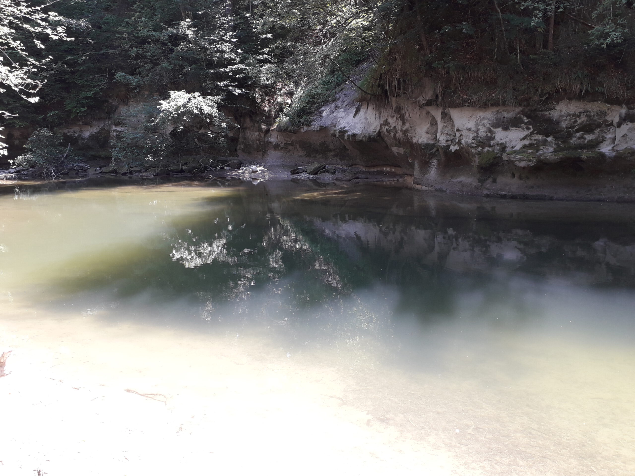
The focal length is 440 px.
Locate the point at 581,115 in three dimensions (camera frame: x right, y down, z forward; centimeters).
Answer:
(680, -315, 1139)

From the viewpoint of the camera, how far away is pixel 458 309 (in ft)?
17.4

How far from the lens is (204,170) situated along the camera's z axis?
2280cm

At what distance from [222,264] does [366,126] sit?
10715 mm

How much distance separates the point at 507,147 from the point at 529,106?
118cm

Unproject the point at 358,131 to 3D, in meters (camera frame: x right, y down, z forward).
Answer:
(1.58, -4.08, 16.92)

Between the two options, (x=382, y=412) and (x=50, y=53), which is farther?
(x=50, y=53)

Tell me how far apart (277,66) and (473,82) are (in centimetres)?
1142

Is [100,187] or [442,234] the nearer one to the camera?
[442,234]

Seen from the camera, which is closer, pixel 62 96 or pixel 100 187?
pixel 100 187

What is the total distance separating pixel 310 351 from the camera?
436 cm

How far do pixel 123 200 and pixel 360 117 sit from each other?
30.0ft

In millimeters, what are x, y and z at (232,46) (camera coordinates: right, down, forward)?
(-4164, -9324, 21547)

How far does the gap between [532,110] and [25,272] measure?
12.2m

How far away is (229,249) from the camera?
28.3ft

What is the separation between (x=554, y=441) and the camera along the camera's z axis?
303cm

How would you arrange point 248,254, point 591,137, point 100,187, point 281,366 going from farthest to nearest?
point 100,187
point 591,137
point 248,254
point 281,366

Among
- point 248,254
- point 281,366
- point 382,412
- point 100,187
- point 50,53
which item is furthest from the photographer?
point 50,53

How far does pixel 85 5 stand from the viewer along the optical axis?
24656 millimetres

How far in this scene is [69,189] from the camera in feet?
59.0

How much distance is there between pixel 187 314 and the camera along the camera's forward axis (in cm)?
537

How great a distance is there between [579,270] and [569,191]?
6.10 m

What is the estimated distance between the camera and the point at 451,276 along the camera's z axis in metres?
6.64
